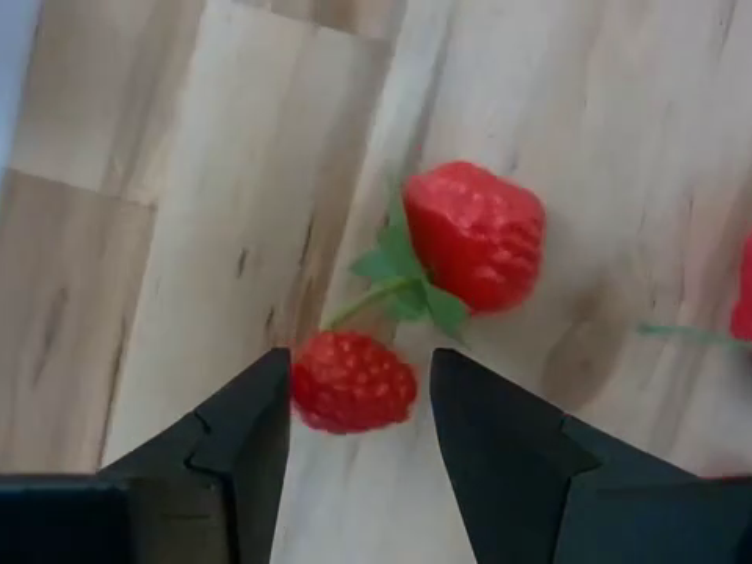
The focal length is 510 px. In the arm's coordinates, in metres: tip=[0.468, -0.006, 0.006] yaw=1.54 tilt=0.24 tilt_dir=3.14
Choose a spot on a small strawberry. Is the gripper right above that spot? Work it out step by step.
Small strawberry: at (353, 381)
Going straight down, the gripper lands at: (370, 370)
Gap right in the image: about -0.004 m
Gap up in the image: about -0.002 m
Image right, in the arm's axes = (cos(yaw), sin(yaw)) = (cos(1.54), sin(1.54)) = (0.031, 1.000)
Image up, in the arm's axes = (-sin(yaw), cos(yaw)) = (-1.000, 0.031)
Move = gap right * image right + gap up * image up = -0.004 * (0.031, 1.000) + (-0.002) * (-1.000, 0.031) = (0.002, -0.004) m
Target = tip + move = (0.468, -0.006) + (0.002, -0.004) = (0.470, -0.010) m
Distance to move = sqrt(0.002^2 + (-0.004)^2) = 0.004 m
Lined up (within 0.02 m)? 0.004 < 0.02, so yes
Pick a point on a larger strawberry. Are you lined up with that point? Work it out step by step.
Larger strawberry: at (475, 235)
Going straight down, the gripper lands at: (370, 370)
Gap right in the image: about 0.020 m
Gap up in the image: about 0.030 m
Image right, in the arm's axes = (cos(yaw), sin(yaw)) = (cos(1.54), sin(1.54)) = (0.031, 1.000)
Image up, in the arm's axes = (-sin(yaw), cos(yaw)) = (-1.000, 0.031)
Move = gap right * image right + gap up * image up = 0.020 * (0.031, 1.000) + 0.030 * (-1.000, 0.031) = (-0.029, 0.021) m
Target = tip + move = (0.468, -0.006) + (-0.029, 0.021) = (0.439, 0.015) m
Distance to move = sqrt((-0.029)^2 + 0.021^2) = 0.036 m
Lined up (within 0.02 m)? 0.036 >= 0.02, so no
